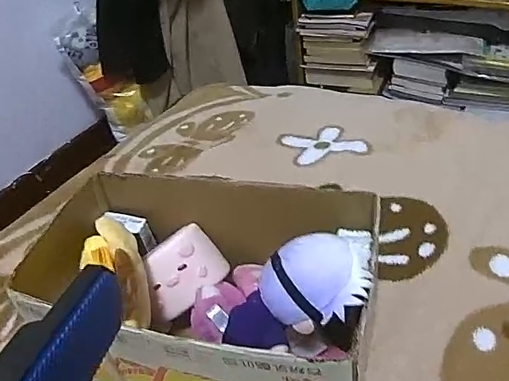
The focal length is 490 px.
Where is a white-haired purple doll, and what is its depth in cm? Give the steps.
Pixel: (320, 276)
Opposite edges: (297, 332), (298, 237)
Apparent size = √((298 - 297)² + (332 - 237)²) = 95 px
Actual size ≈ 5.8 cm
Depth = focal length × actual size / apparent size = 490 × 5.8 / 95 = 29.9 cm
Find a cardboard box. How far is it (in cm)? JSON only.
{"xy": [248, 219], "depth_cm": 38.5}
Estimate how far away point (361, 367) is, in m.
0.282
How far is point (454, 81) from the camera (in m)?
1.322
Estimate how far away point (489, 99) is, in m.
1.297
